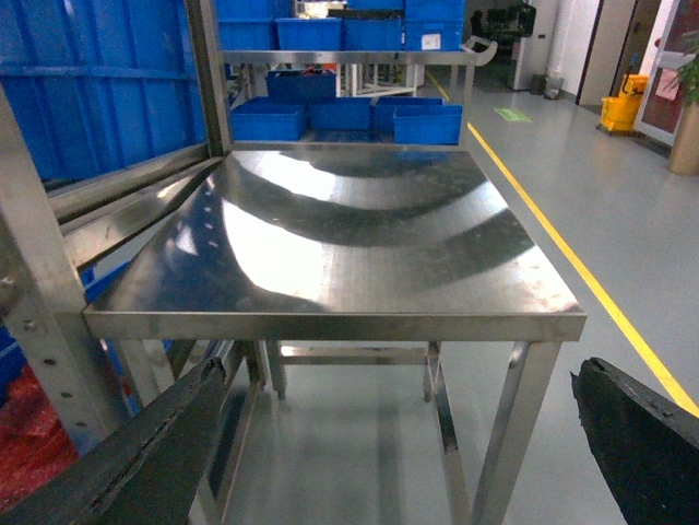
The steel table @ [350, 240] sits 62.2 cm from the camera.
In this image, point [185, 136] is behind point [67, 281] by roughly 51.3 cm.
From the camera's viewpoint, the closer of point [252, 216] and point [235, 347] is point [252, 216].
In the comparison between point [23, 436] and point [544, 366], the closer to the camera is point [544, 366].
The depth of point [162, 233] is 63.2 cm.
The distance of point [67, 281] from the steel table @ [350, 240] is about 34.0 cm.
